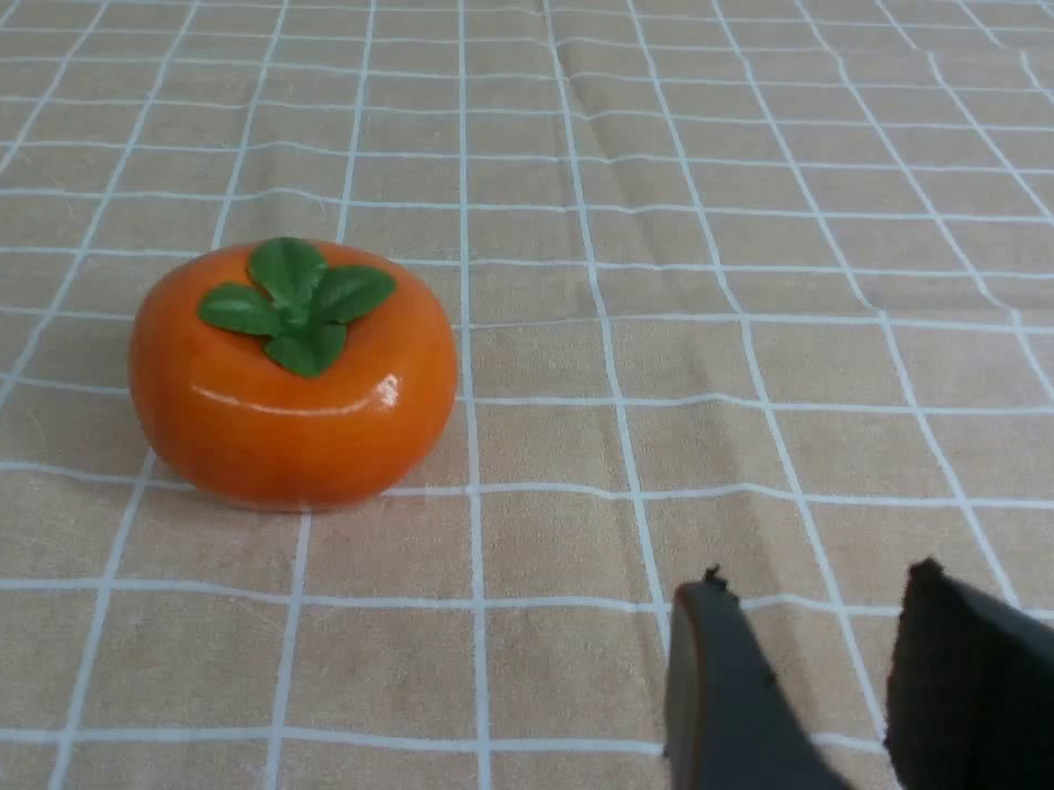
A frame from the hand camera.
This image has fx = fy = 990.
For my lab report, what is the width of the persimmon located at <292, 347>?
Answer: About 0.086 metres
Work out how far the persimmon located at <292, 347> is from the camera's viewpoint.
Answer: About 0.249 metres
